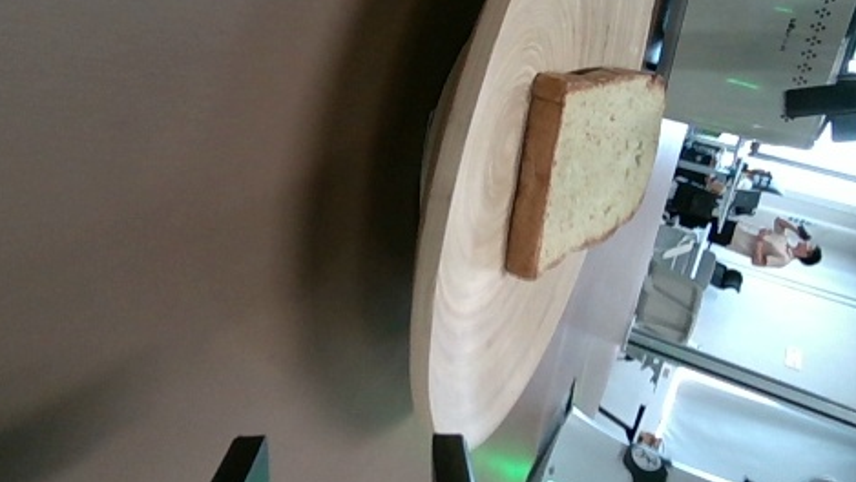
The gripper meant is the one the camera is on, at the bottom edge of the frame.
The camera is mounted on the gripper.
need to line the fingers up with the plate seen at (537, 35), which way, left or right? Right.
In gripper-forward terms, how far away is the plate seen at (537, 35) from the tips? 134 millimeters.
